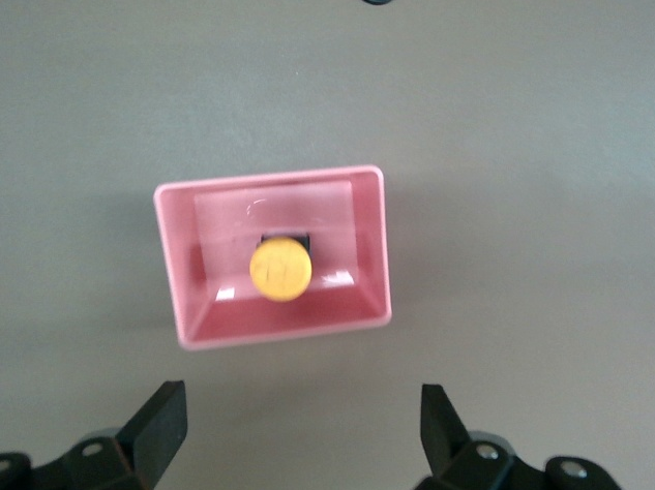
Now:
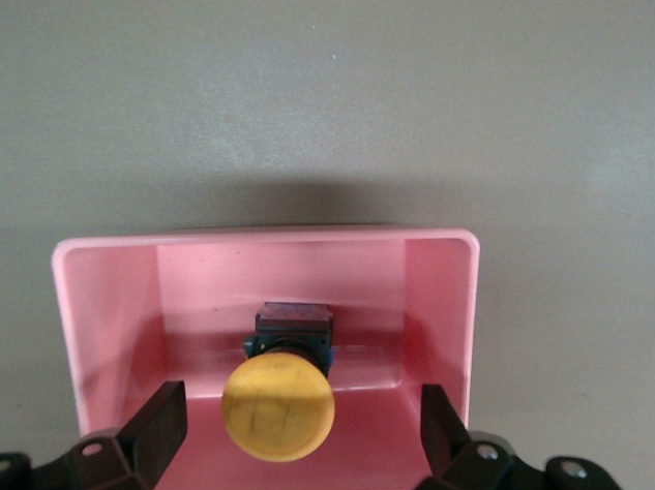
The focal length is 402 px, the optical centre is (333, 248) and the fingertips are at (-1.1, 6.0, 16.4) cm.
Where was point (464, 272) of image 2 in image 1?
[377, 193]
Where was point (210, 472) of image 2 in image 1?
[242, 327]
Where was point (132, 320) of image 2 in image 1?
[188, 242]
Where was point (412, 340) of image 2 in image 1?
[360, 248]
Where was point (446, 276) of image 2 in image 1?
[369, 197]
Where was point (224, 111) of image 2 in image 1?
[230, 111]
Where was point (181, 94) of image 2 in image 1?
[203, 103]
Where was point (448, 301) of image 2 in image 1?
[372, 212]
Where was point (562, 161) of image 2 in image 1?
[445, 130]
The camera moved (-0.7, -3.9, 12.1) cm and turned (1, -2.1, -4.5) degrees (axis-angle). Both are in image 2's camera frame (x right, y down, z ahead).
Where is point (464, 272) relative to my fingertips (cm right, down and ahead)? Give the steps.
Match in image 1: (377, 193)
Lens distortion: small
With the camera's turn undone = (377, 193) rotated by (-1, 2.1, 4.5) degrees = (396, 204)
Shift in x = 396 - 464 = -68 px
Pixels from centre = 396 - 333 = 63 px
Depth = (focal length * move right - pixels from centre * move ahead) / shift = (402 * (-0.7) - 63 * 12.1) / (-68) = (-281.4 - 762.3) / (-68) = -1043.7 / (-68) = 15.3 cm
Right of the camera = (x - centre x) * depth / focal length = (464 - 333) * 15.3 / 402 = 5.0 cm
Down from the camera = (y - centre y) * depth / focal length = (272 - 248) * 15.3 / 402 = 0.9 cm
From the fingertips = (right, down, depth) - fingertips = (5.0, 0.9, 15.3) - (-1.1, 6.0, 16.4) = (6.1, -5.1, -1.1) cm
Between the fingers? no
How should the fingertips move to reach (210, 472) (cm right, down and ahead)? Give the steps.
Match in image 1: (242, 327)
Lens distortion: small
With the camera's turn undone = (242, 327) rotated by (-1, 2.1, 4.5) degrees = (251, 327)
Shift in y = 327 - 472 = -145 px
Pixels from centre = 327 - 248 = 79 px
Depth = (focal length * move down - pixels from centre * move ahead) / shift = (402 * (-3.9) - 79 * 12.1) / (-145) = (-1567.8 - 955.9) / (-145) = -2523.7 / (-145) = 17.4 cm
Right of the camera = (x - centre x) * depth / focal length = (210 - 333) * 17.4 / 402 = -5.3 cm
Down from the camera = (y - centre y) * depth / focal length = (472 - 248) * 17.4 / 402 = 9.7 cm
From the fingertips = (right, down, depth) - fingertips = (-5.3, 9.7, 17.4) - (-1.1, 6.0, 16.4) = (-4.2, 3.7, 1.0) cm
Between the fingers? no
